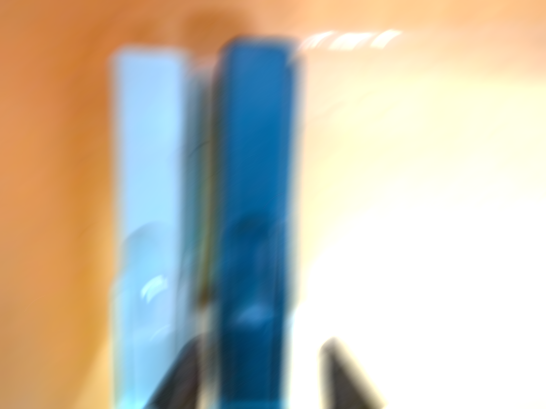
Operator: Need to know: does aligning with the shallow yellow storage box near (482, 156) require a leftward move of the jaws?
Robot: No
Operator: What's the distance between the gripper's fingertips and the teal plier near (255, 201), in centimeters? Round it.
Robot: 5 cm in a straight line.
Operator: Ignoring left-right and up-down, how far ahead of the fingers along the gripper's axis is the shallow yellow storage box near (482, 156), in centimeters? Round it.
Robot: Approx. 5 cm.
